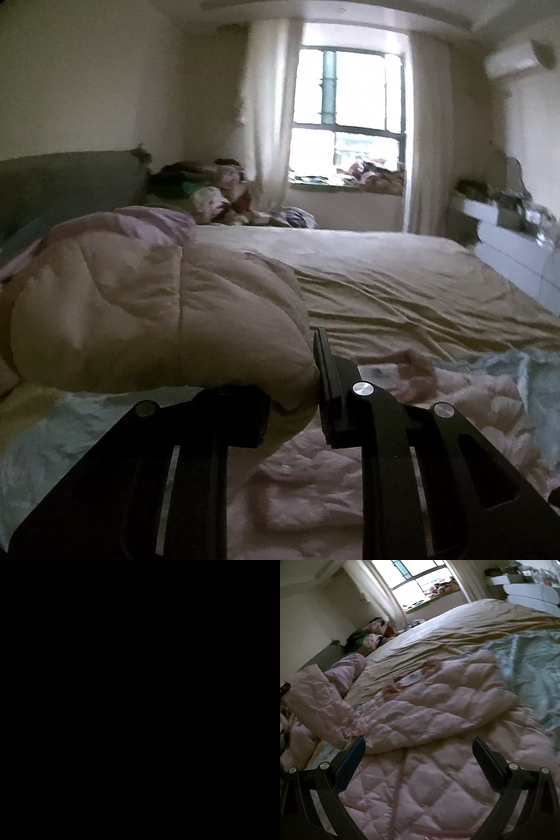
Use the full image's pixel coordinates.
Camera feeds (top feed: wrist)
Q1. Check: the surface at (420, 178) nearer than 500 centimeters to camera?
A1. Yes.

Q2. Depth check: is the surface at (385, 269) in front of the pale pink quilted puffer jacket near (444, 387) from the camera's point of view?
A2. No.

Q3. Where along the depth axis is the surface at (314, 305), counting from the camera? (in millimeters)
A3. About 761 millimeters.

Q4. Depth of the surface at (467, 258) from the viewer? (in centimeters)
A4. About 113.5 centimeters.

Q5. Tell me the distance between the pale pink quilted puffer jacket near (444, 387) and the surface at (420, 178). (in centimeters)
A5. About 249.3 centimeters.

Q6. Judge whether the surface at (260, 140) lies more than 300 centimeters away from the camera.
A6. No.

